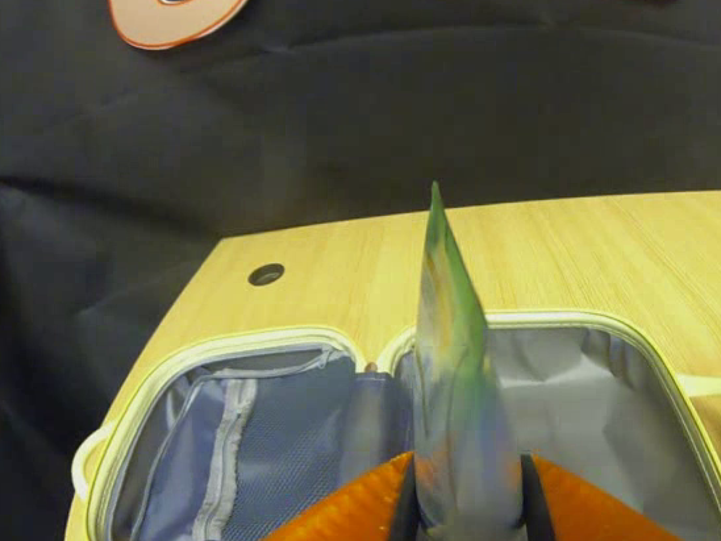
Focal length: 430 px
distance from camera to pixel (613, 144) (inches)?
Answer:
20.0in
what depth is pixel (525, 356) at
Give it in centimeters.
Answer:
34.2cm
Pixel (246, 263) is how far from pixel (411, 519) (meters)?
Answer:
0.593m
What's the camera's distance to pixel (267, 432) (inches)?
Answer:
12.2in
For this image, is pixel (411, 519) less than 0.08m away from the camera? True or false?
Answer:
false
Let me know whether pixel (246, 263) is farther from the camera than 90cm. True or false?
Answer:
false
